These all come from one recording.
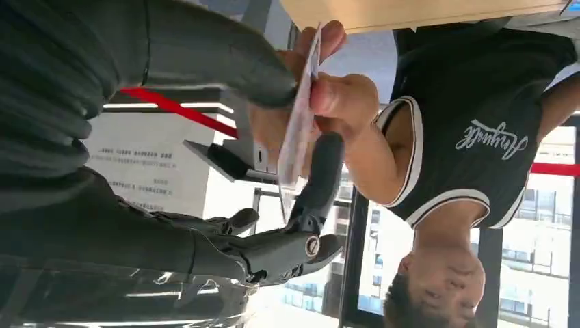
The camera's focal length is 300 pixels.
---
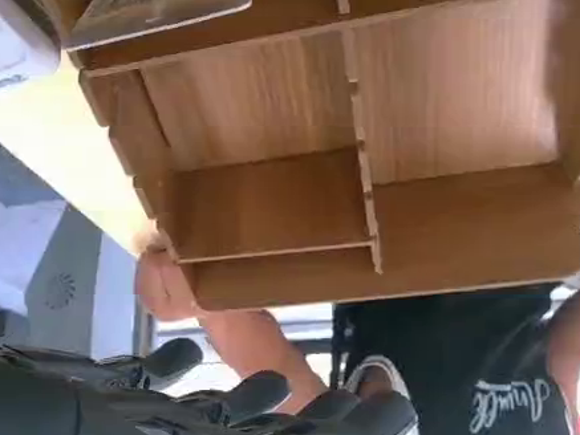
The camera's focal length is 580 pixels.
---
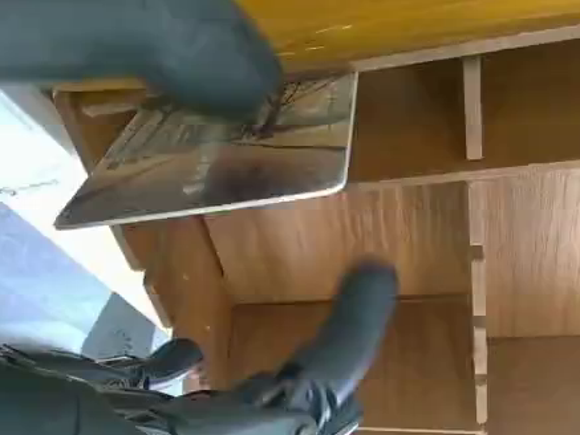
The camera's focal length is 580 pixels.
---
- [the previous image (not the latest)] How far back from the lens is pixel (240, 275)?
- roughly 30 centimeters
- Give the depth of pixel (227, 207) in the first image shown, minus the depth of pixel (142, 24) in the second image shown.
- 305 centimeters
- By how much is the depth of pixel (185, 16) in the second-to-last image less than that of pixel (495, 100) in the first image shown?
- 40 centimeters
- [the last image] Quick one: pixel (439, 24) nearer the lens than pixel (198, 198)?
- no
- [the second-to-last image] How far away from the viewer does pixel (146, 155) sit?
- roughly 27 centimeters
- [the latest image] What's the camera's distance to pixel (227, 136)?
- roughly 12 centimeters
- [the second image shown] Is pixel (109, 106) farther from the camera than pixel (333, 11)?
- yes
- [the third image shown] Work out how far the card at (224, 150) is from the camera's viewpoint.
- roughly 11 centimeters
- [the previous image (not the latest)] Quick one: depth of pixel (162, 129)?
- roughly 29 centimeters
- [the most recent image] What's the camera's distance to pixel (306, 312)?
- roughly 24 centimeters
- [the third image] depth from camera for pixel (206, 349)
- roughly 22 centimeters
